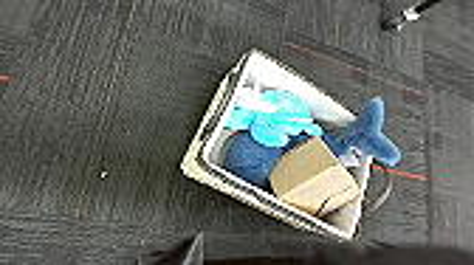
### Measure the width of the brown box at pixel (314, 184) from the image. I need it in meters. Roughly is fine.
Probably around 0.12 meters.

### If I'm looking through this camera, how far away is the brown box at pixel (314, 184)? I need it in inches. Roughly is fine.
Depth: 20 inches.

